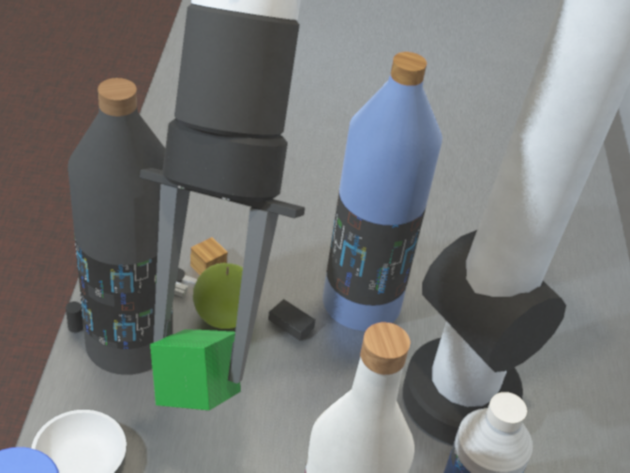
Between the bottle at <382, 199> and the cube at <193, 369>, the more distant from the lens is the bottle.
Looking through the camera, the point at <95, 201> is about 79.3 centimeters away.
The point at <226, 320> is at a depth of 96.9 centimeters.
